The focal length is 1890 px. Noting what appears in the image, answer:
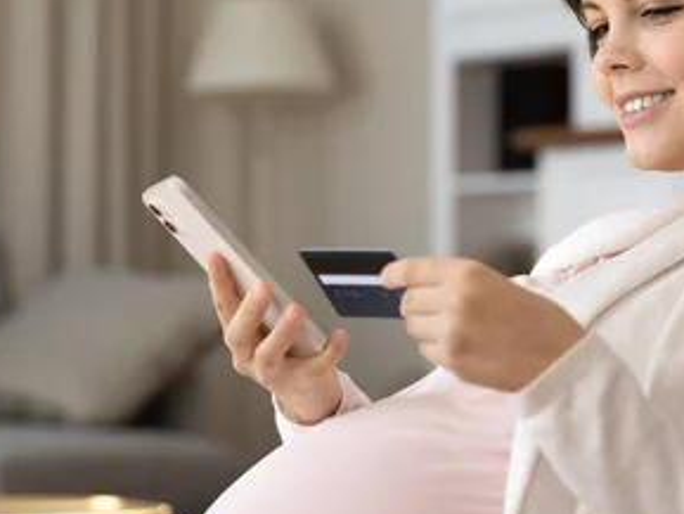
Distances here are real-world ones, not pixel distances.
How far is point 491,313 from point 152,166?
4.66 metres

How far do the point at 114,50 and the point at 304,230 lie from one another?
0.88 m

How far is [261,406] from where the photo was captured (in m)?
5.70

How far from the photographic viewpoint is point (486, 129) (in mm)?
5082

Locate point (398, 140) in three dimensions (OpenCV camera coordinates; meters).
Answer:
(0.17, -0.35, 5.75)

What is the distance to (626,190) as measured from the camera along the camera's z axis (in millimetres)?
4194

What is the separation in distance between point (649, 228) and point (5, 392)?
121 inches

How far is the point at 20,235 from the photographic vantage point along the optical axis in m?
5.35

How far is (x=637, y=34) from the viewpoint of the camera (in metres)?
1.42

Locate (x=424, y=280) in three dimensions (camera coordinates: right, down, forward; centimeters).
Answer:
(5, 1, 118)

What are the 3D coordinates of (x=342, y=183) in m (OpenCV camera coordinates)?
(0.00, -0.23, 5.93)

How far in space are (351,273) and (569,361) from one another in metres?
0.22

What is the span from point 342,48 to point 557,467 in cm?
482

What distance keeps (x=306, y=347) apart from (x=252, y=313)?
4.6 inches

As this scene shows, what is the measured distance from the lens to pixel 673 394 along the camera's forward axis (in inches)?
50.4

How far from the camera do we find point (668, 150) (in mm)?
1437

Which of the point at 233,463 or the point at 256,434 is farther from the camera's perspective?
the point at 256,434

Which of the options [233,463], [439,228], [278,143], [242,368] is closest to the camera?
[242,368]

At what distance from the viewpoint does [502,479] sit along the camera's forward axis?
143 centimetres

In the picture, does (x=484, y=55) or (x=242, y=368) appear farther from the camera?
(x=484, y=55)

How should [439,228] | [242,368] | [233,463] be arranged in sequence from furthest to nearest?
[439,228] > [233,463] > [242,368]

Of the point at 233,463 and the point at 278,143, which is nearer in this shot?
the point at 233,463

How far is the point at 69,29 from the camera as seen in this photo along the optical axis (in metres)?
5.44
